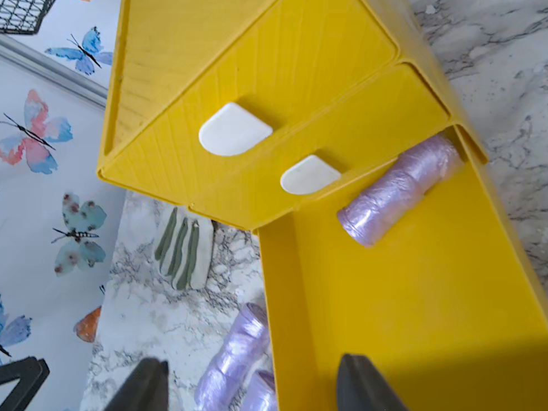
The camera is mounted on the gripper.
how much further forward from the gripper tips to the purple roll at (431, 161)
about 0.190 m
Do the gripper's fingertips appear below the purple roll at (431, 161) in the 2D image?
yes
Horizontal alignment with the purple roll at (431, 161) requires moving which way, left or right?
right
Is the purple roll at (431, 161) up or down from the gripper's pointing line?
down
